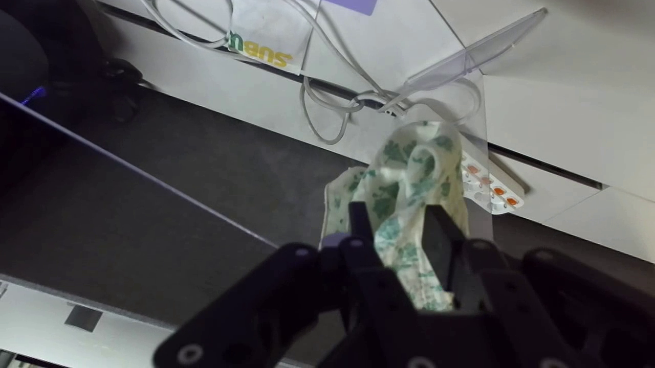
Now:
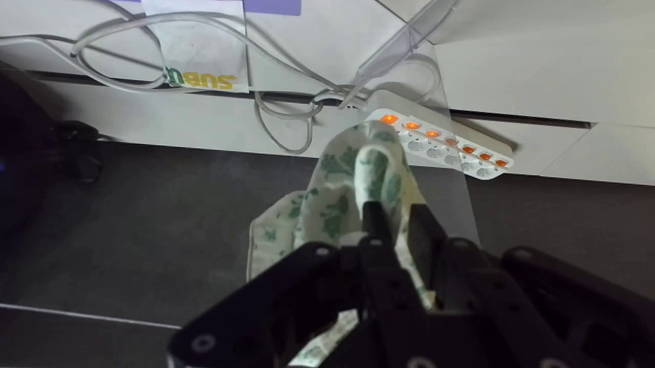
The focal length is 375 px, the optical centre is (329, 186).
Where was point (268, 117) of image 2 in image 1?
[311, 103]
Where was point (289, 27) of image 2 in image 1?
[356, 24]
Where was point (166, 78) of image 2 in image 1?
[226, 42]
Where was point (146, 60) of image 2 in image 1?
[214, 20]
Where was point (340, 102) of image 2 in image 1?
[380, 106]
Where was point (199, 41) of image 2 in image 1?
[271, 15]
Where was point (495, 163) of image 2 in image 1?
[506, 200]
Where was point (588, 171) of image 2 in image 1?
[587, 230]
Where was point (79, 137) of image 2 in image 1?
[122, 77]
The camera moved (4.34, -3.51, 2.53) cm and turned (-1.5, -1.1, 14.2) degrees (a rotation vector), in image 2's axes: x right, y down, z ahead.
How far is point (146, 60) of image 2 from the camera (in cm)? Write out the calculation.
Same point in image 1: (214, 20)
Lens distortion: small
Corrected for the turn = (214, 20) rotated by (1.5, 1.1, -14.2) degrees = (182, 42)
Shift in x = 182 - 146 = 36 px
Pixels from centre = 182 - 329 = -147 px
Depth = (focal length × move right - pixels from centre × move ahead) / shift = (375 × 4.34 - (-147) × 2.53) / 36 = (1627.5 - (-371.91)) / 36 = 1999.41 / 36 = 55.5 cm
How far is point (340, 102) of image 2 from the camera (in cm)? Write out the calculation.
Same point in image 1: (380, 106)
Lens distortion: small
Corrected for the turn = (380, 106) rotated by (1.5, 1.1, -14.2) degrees = (365, 85)
Shift in x = 365 - 340 = 25 px
Pixels from centre = 365 - 329 = 36 px
Depth = (focal length × move right - pixels from centre × move ahead) / shift = (375 × 4.34 - 36 × 2.53) / 25 = (1627.5 - 91.08) / 25 = 1536.42 / 25 = 61.5 cm
